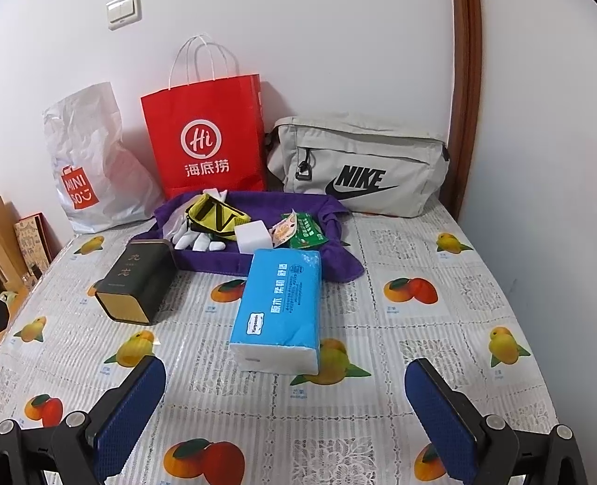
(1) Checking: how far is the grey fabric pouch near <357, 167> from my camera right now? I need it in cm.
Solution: About 52.7 cm.
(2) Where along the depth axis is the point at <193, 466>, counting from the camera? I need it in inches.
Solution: About 7.8 in.
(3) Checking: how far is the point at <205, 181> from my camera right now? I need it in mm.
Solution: I'd estimate 589 mm.
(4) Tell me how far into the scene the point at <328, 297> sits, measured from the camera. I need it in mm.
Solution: 388 mm or so.
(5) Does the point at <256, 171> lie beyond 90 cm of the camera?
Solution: nope
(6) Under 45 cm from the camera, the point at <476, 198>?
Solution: nope
